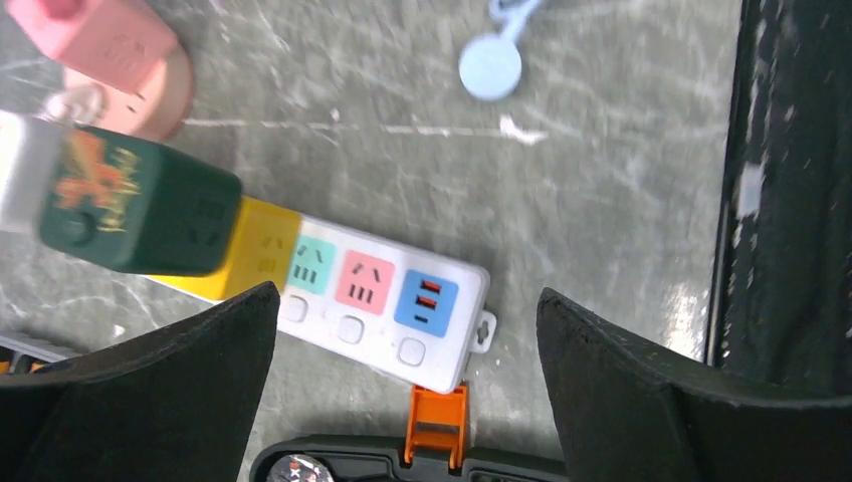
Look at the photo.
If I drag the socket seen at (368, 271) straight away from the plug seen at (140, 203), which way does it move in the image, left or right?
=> right
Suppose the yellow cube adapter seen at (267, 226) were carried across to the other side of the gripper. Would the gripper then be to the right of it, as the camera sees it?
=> no
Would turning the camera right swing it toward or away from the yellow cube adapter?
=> away from
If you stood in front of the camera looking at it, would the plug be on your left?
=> no
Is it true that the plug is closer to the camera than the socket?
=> yes
